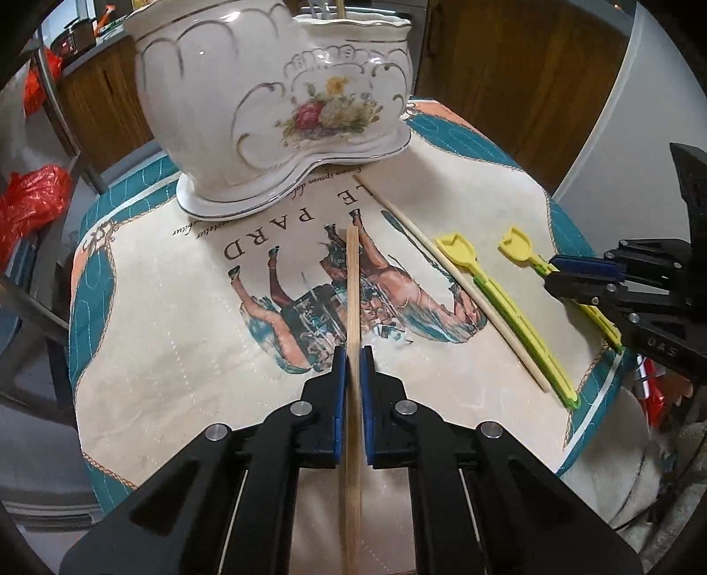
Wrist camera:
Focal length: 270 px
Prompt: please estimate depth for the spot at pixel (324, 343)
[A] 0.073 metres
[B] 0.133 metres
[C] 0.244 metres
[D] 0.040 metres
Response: [B]

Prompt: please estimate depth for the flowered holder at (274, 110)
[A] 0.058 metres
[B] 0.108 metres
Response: [B]

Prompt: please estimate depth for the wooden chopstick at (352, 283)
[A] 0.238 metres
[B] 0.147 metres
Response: [B]

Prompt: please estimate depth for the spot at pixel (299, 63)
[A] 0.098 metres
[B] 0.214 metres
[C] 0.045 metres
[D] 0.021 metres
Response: [A]

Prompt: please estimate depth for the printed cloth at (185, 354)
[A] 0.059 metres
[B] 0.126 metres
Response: [B]

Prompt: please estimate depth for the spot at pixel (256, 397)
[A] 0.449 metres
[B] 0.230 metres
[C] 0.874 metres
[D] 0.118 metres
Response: [D]

